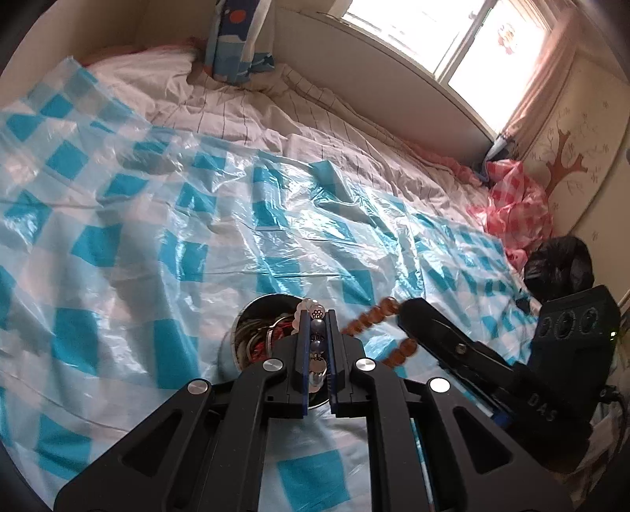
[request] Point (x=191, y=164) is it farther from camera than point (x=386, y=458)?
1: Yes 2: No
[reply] 1
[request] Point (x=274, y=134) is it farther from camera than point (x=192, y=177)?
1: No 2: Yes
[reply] 2
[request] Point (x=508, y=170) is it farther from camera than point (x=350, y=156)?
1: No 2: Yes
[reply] 2
